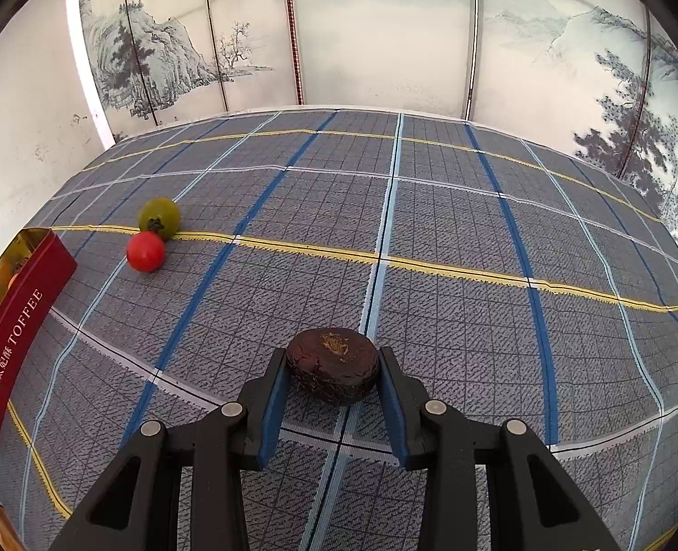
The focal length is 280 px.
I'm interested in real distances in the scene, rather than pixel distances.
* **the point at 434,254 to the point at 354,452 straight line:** 125 millimetres.
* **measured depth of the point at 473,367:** 120 millimetres.
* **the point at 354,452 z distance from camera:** 98 millimetres.
